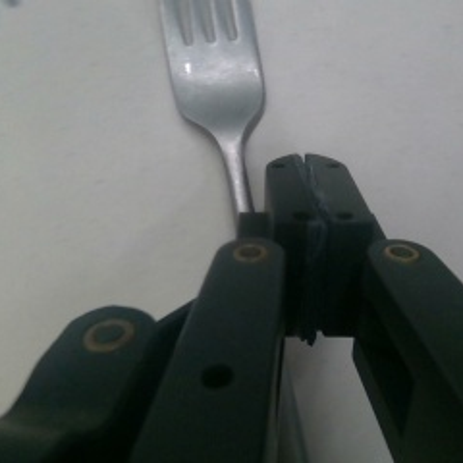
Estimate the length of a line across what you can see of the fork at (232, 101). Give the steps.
True size ≈ 2.2 cm
Endpoints: (181, 110), (264, 97)
Size in pixels = √((264 - 181)² + (110 - 97)²) = 84 px
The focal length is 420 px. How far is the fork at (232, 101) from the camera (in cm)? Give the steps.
Distance = focal length · true size / size in pixels = 420 · 2.2 / 84 = 11.0 cm
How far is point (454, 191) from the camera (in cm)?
11.7
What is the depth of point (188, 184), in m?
0.11
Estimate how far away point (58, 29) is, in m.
0.11
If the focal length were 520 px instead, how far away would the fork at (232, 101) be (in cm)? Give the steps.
Distance = focal length · true size / size in pixels = 520 · 2.2 / 84 = 13.6 cm
